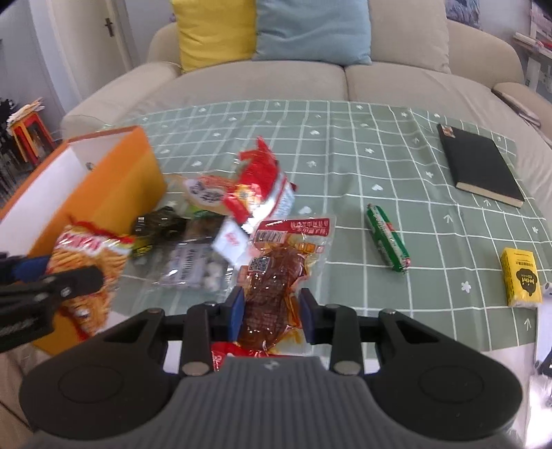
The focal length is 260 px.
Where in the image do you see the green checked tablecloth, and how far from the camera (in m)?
(345, 166), 0.366 m

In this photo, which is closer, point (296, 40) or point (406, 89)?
point (406, 89)

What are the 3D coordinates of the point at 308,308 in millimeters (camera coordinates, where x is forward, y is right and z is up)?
(105, 15, -31)

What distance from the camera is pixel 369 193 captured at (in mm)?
322

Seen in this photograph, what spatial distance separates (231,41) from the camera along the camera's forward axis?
0.843m

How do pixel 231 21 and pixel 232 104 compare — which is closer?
pixel 232 104

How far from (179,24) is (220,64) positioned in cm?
33.1

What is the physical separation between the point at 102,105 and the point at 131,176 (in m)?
0.721

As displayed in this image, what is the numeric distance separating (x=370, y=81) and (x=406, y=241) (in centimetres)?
56.8

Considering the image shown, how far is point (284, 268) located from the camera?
0.156 meters

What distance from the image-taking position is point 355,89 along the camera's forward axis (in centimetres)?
58.7

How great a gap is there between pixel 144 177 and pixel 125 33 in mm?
2982

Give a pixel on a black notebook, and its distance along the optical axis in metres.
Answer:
[480,166], 0.328 metres

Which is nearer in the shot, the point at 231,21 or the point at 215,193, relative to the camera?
the point at 215,193

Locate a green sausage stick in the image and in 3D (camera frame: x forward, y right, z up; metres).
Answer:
[388, 238], at (0.249, 0.120, -0.006)

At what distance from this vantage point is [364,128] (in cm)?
44.1

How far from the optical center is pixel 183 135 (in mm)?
503

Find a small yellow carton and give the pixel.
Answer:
[521,282]

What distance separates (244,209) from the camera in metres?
0.241

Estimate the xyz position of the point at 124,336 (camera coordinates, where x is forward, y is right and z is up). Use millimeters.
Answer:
(70, -49, -34)

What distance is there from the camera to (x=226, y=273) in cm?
26.6
